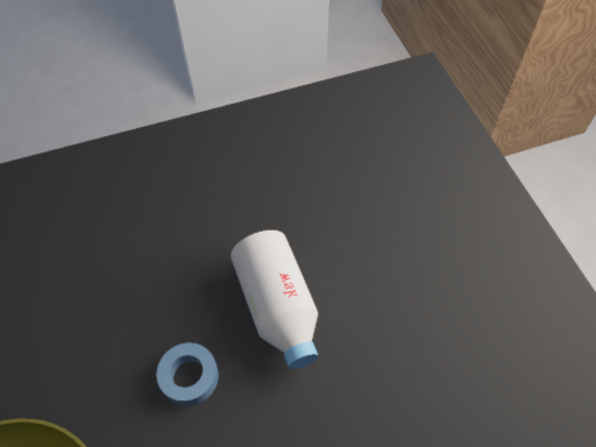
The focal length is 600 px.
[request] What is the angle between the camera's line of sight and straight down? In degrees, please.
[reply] 32°
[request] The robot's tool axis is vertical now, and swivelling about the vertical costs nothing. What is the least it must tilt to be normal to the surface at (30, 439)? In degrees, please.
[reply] 55°
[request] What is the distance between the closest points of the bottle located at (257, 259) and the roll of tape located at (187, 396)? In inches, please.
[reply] 1.9 in
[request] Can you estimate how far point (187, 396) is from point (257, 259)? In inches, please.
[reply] 5.8 in
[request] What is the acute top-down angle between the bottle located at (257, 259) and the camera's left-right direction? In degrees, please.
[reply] 69°
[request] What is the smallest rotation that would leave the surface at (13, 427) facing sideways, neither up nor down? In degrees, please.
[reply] 15°
